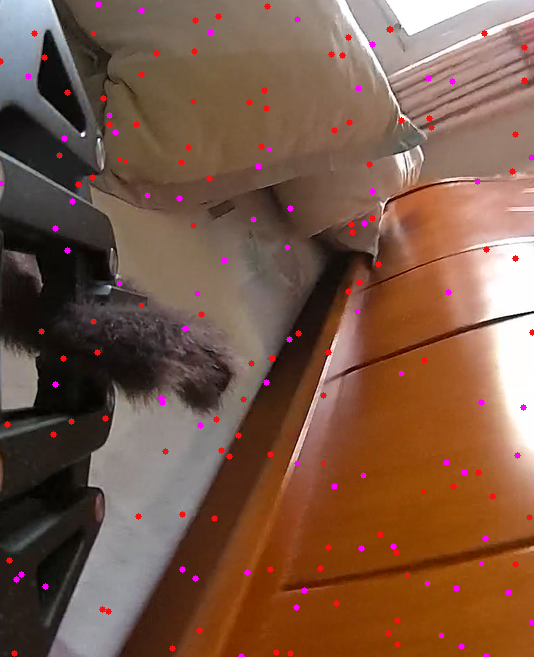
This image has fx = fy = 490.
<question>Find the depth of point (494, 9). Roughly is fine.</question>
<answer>~2107 mm</answer>
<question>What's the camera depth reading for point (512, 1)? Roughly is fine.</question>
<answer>~2065 mm</answer>
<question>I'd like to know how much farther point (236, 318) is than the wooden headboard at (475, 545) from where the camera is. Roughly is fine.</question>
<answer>~249 mm</answer>
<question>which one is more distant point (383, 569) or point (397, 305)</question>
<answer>point (397, 305)</answer>
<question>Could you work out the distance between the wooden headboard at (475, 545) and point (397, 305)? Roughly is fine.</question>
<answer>~381 mm</answer>
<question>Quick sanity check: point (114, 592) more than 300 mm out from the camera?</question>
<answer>no</answer>
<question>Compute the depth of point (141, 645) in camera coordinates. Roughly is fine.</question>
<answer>~217 mm</answer>
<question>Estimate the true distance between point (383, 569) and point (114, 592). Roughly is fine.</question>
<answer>~144 mm</answer>
